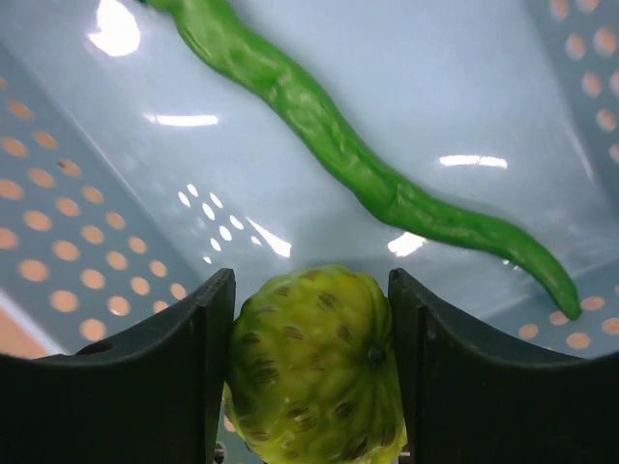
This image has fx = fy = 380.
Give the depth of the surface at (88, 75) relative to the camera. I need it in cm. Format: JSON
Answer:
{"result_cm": 17.3}
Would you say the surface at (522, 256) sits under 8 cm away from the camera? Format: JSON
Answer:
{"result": false}
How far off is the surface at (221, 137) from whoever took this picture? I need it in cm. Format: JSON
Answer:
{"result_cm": 17.7}
